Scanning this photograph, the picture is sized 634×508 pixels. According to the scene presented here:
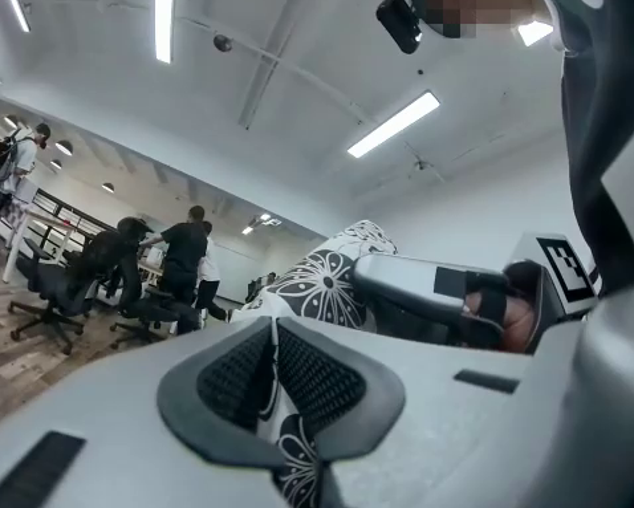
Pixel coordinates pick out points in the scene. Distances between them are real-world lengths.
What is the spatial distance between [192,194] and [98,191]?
2.976 metres

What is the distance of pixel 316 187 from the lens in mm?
3470

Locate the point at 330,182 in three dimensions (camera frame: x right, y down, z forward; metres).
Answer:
(0.292, -1.341, 3.650)

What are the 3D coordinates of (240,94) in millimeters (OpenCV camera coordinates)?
(-1049, -2357, 2240)

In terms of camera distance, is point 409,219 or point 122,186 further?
point 122,186

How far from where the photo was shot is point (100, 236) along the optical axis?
0.740 metres

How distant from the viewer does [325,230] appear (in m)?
3.534

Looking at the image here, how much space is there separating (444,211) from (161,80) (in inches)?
196.33

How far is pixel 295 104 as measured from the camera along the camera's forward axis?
231.2 cm

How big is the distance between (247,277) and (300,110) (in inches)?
189.90

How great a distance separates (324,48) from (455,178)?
250.7 cm

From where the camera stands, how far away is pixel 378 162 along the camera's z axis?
3016mm

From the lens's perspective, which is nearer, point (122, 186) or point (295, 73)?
point (295, 73)

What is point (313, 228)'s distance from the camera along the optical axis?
3395mm

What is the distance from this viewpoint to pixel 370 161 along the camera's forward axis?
3.033 m

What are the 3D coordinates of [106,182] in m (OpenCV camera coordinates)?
(-6.051, -1.909, 3.592)

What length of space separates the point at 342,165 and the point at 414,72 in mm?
1745

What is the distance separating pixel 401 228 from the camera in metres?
3.276

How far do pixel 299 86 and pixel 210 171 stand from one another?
1738mm

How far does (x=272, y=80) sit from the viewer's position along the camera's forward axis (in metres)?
1.942

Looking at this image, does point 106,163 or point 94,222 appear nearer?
point 94,222
